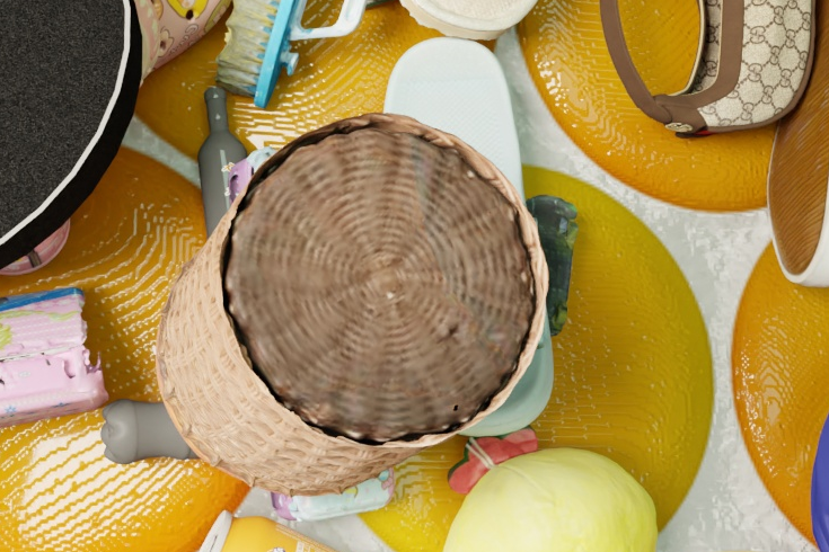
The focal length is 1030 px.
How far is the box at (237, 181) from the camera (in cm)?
59.6
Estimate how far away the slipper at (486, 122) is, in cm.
60.5
